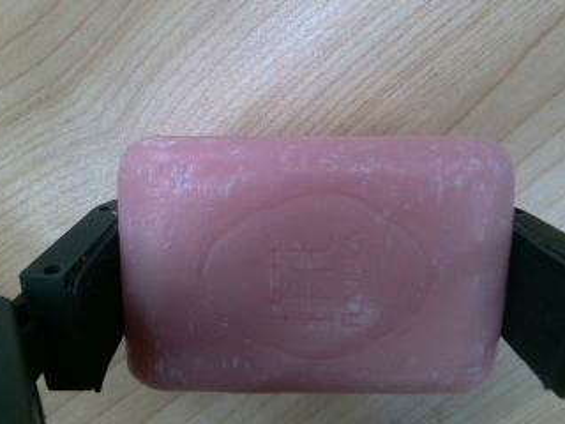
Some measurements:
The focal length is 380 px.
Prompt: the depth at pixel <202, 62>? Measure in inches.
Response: 3.9in.

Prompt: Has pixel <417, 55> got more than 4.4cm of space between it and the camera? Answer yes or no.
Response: Yes.

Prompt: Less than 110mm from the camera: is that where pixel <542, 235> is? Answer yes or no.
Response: Yes.

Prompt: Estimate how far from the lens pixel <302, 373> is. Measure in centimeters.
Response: 7.6cm.

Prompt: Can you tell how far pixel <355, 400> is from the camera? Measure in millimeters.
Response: 113mm.

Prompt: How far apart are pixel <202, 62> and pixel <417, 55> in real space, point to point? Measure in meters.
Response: 0.057m.

